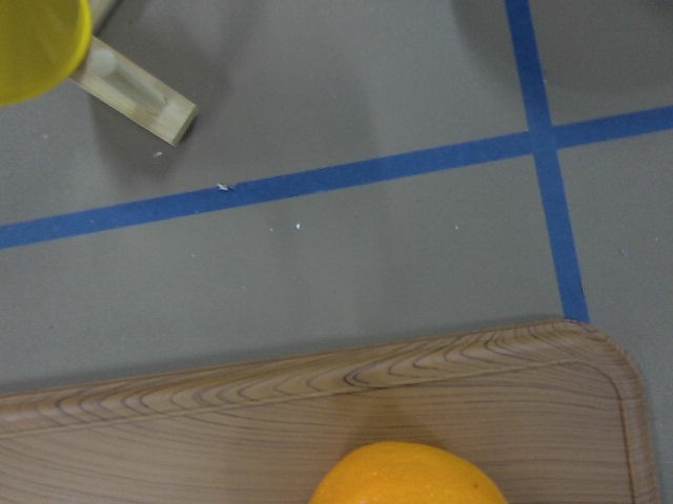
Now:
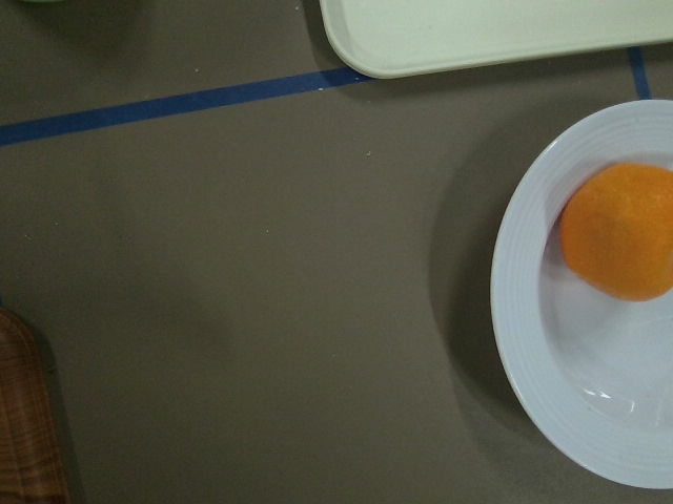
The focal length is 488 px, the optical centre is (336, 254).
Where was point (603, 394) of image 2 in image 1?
out of view
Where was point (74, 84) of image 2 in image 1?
out of view
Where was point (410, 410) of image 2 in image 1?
out of view
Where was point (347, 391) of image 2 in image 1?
out of view
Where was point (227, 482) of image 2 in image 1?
out of view
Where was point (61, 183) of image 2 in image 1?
[667, 182]
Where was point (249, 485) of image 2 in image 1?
out of view
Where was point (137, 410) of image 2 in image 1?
out of view
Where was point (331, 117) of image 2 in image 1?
out of view
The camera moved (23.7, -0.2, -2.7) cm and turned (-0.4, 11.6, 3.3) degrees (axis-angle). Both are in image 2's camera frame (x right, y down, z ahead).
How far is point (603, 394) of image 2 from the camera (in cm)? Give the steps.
In image 1: out of view, so can't triangulate
Depth ≈ 28.7 cm
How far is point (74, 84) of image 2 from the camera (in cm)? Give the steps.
In image 1: out of view, so can't triangulate
Depth ≈ 25.7 cm
